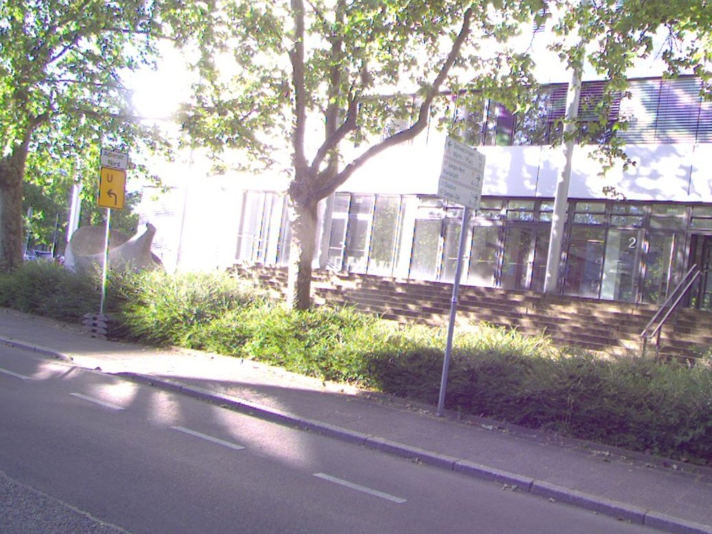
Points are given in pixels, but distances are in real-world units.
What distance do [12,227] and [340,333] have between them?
1116 cm

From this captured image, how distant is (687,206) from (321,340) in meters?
13.9

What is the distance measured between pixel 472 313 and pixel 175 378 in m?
9.21

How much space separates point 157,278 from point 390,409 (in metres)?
6.92

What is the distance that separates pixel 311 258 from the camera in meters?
12.1

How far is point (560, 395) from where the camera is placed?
8433 millimetres

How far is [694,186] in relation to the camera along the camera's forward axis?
19.4m

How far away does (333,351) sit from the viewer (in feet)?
36.0

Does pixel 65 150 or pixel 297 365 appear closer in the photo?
pixel 297 365

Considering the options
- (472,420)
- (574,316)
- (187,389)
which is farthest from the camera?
(574,316)

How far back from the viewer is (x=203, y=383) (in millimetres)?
10078

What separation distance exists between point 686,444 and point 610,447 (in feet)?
2.84

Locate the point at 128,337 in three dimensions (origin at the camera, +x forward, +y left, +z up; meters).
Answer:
(13.63, 4.27, -1.32)

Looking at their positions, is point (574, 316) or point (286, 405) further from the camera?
point (574, 316)

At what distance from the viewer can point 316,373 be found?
35.3ft

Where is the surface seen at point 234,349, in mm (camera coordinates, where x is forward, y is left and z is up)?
(12268, 2087, -1391)

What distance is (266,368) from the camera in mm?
11463

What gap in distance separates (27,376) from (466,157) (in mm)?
6321

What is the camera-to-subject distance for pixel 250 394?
9466 mm

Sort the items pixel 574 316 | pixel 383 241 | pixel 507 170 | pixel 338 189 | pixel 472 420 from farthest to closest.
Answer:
1. pixel 383 241
2. pixel 507 170
3. pixel 574 316
4. pixel 338 189
5. pixel 472 420

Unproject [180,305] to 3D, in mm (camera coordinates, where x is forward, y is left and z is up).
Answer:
(13183, 3206, -703)

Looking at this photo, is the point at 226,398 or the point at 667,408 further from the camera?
the point at 226,398

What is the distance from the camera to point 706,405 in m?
7.26
